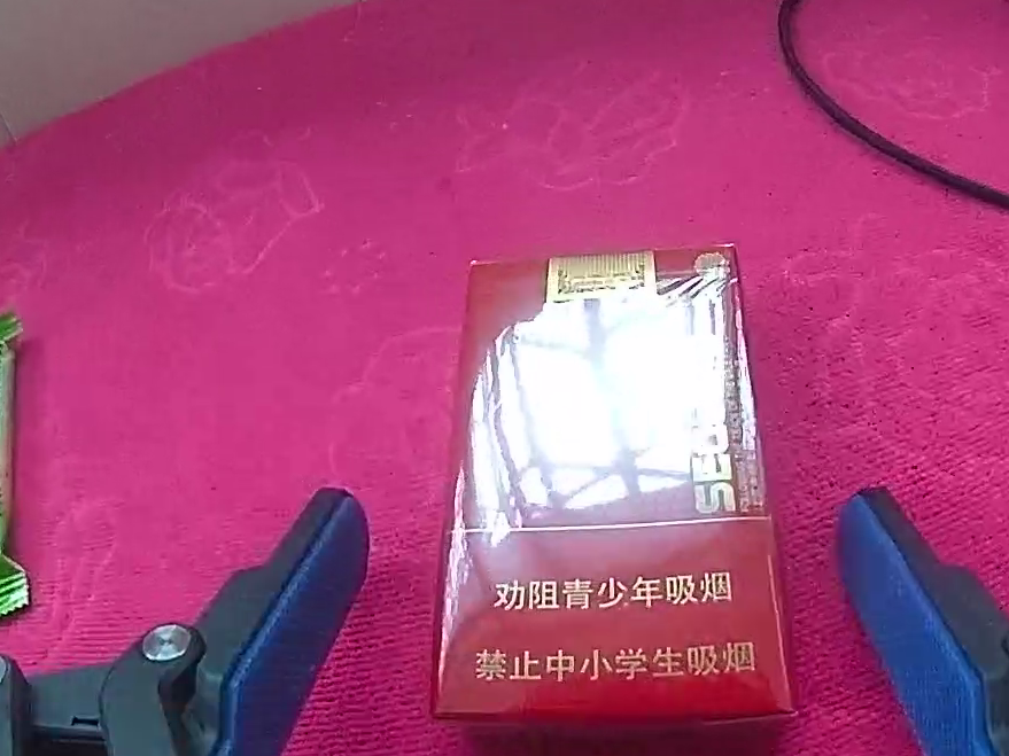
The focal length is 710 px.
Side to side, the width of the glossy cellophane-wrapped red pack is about 2 in.
